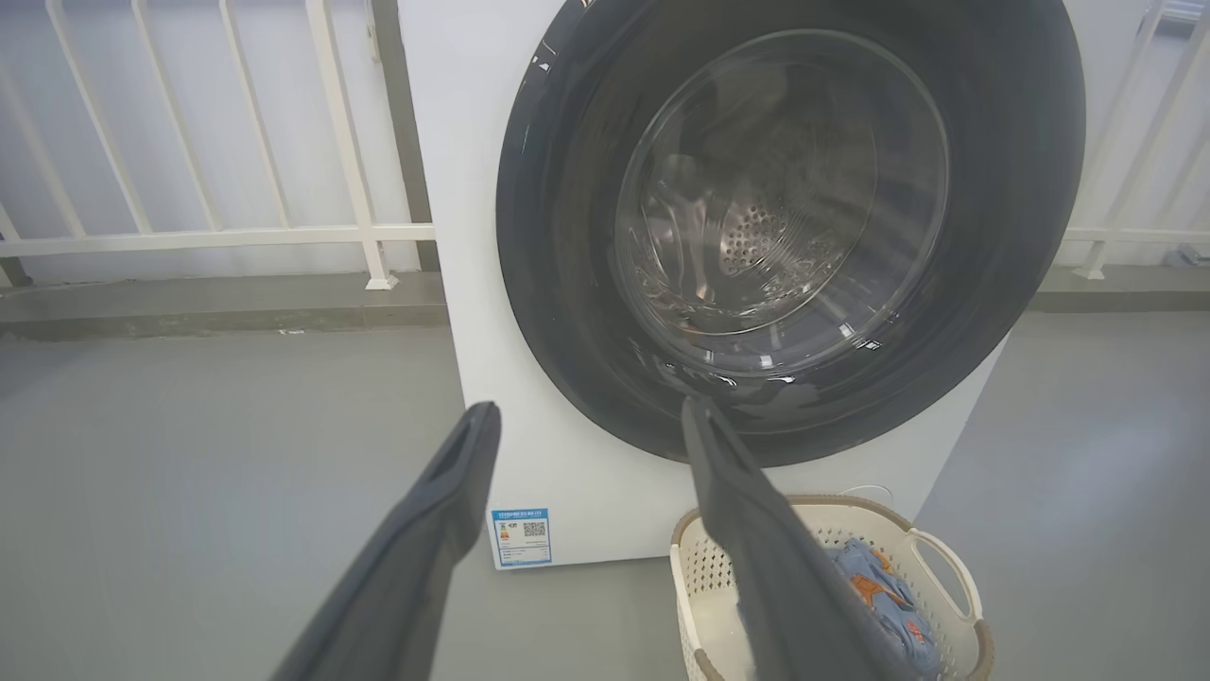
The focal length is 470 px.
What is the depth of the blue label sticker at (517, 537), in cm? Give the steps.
Physical span ~ 6.2 cm
Edges: (495, 539), (549, 535)
Span in the image = sqrt((549 - 495)**2 + (539 - 535)**2) = 54 px
Distance = focal length * physical span / span in the image = 470 * 6.2 / 54 = 54.0 cm
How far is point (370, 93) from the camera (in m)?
0.958
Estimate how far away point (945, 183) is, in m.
0.384
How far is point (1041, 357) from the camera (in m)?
1.108
